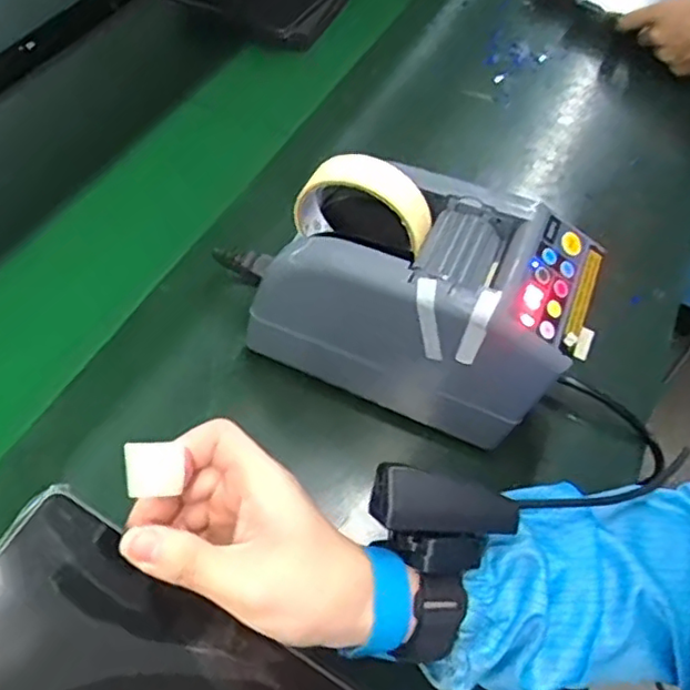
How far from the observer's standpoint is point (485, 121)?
75.4 centimetres

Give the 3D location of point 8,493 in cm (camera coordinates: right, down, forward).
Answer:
(-21.8, 9.6, 44.4)

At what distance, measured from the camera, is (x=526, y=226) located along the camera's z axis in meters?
0.435

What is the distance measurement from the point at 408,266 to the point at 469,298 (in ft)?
0.136

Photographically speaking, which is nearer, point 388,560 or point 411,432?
point 388,560

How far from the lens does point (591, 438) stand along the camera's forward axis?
0.507 metres

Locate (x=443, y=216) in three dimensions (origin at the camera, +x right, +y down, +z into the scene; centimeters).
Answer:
(6.3, -8.2, 44.0)

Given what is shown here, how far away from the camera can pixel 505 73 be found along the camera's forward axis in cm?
79.2

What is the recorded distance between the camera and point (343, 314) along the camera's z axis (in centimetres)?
43.8

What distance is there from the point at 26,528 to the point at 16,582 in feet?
0.072

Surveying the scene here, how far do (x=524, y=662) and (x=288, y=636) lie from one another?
0.123m

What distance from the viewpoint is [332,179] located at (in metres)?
0.410

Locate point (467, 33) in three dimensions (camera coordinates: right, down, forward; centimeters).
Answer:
(15.1, -38.3, 84.5)

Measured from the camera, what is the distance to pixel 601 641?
1.162 feet

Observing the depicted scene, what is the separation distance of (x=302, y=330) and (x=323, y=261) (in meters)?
0.061

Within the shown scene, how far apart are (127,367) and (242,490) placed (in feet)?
0.805

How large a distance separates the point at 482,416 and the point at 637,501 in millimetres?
106

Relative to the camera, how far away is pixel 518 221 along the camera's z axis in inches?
17.20

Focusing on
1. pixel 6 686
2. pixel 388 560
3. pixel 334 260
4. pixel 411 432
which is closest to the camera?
pixel 6 686

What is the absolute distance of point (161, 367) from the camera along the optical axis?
20.65 inches

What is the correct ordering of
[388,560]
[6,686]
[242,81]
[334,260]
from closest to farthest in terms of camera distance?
[6,686] → [388,560] → [334,260] → [242,81]

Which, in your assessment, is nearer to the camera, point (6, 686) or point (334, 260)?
point (6, 686)
